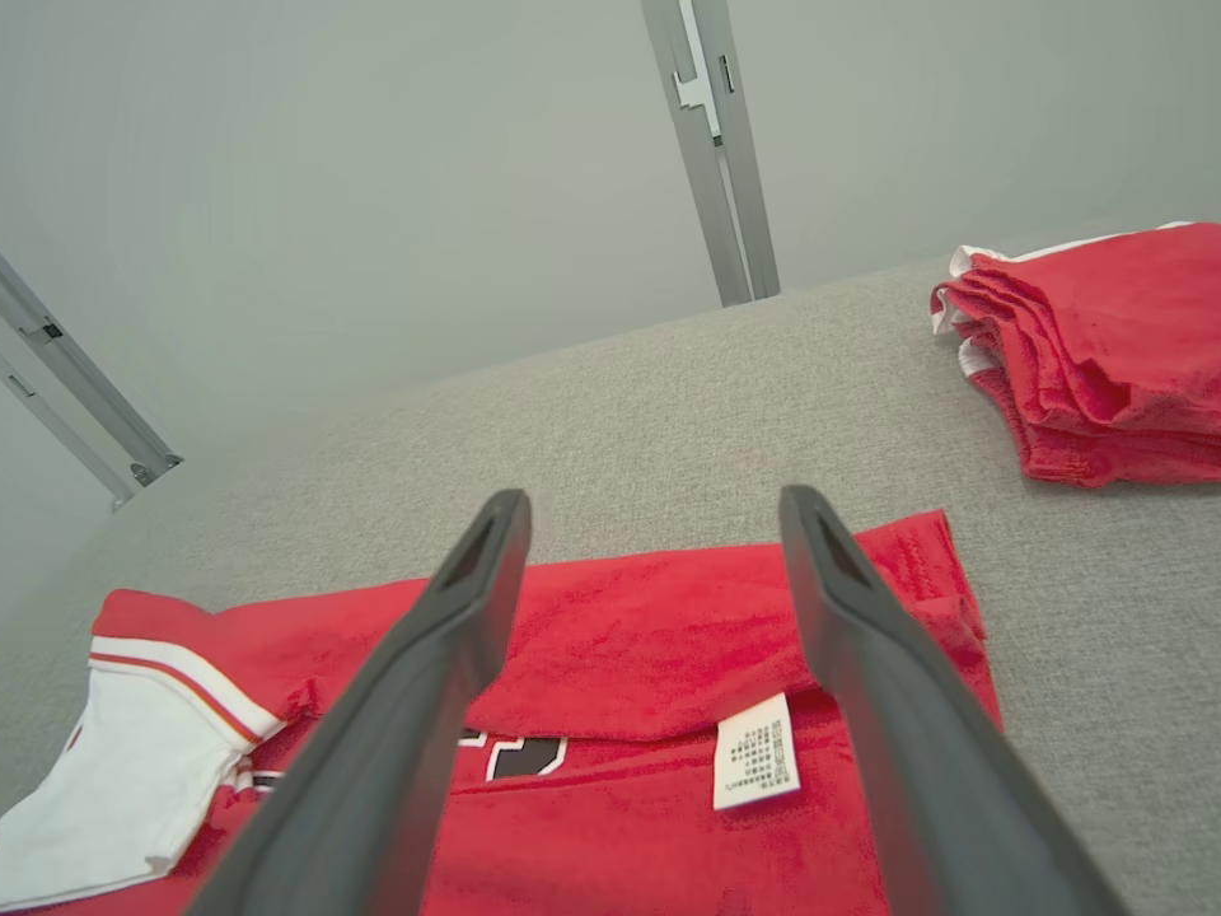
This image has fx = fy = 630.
Input: Let me know whether the white printed label at (754, 765) exceeds 3.6 centimetres in width. Write 1 for yes and 0 for no.
Output: 0
